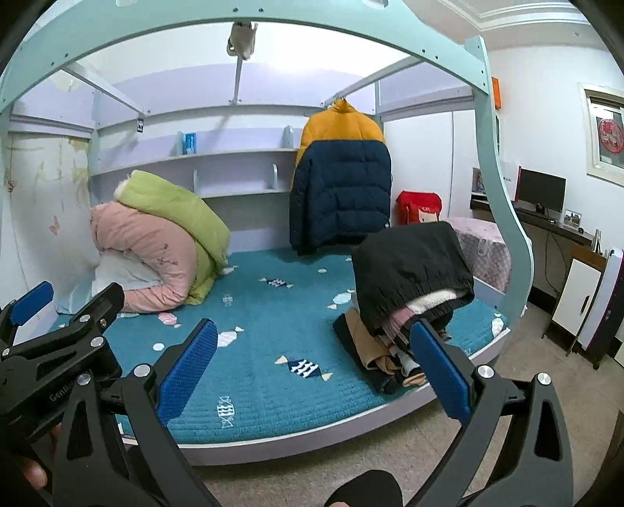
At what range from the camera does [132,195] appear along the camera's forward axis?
0.841 m

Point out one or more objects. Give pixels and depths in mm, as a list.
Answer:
- bed [273,312]: 848 mm

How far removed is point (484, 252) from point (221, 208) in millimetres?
1420

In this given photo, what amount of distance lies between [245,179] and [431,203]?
1.314m

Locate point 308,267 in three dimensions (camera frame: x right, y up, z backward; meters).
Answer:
(-0.002, -0.052, -1.230)

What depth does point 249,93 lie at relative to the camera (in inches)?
45.54

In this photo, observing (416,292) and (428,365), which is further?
(416,292)

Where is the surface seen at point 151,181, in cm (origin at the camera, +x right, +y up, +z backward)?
(-74.7, 35.9, -93.3)

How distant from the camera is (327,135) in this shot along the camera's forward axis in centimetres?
111.5

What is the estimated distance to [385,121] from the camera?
4.488 ft

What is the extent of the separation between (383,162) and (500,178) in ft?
2.071

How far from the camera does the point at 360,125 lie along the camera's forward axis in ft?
3.666

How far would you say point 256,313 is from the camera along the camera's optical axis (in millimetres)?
838

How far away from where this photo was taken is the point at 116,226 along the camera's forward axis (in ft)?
2.592

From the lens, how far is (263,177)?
1365mm

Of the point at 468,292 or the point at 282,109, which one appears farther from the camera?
the point at 282,109

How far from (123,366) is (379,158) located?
1.400m

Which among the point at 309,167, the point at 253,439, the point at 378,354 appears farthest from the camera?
the point at 309,167
